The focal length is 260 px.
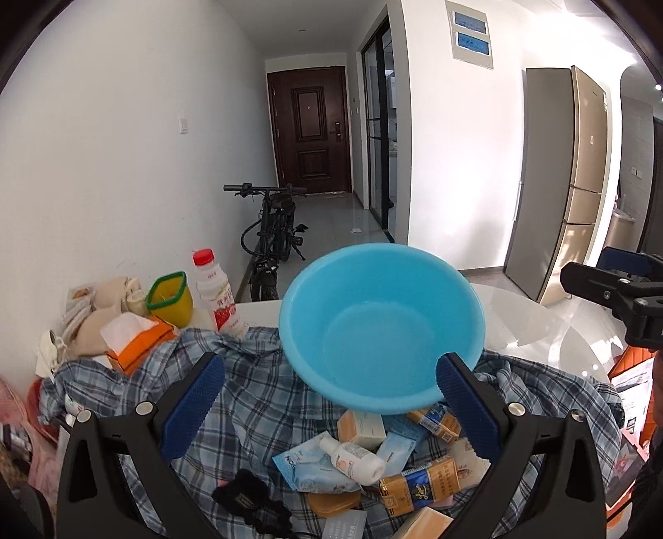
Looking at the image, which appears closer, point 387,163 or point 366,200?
point 387,163

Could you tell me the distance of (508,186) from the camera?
148.2 centimetres

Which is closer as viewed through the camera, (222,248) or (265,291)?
(265,291)

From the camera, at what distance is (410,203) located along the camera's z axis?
5.163ft

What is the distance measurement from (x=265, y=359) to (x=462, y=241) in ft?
5.832

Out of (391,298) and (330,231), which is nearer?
(391,298)

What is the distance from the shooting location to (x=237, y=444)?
28.8 cm

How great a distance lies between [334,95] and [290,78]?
0.768 m

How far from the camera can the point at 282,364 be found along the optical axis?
0.430 metres

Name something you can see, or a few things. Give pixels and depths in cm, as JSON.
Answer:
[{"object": "plaid cloth", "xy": [257, 398], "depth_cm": 34.5}]

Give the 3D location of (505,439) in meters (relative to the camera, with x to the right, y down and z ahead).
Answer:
(0.052, 0.047, 0.052)

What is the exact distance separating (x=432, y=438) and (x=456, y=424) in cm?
4.0

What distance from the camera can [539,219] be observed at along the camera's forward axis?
1.337 metres

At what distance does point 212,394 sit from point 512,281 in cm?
231.5

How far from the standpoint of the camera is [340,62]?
9.531 feet

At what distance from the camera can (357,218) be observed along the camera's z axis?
10.345ft

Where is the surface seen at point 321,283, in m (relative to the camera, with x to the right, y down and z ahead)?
(-0.017, 0.005, 0.450)

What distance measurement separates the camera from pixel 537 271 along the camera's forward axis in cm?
144.9
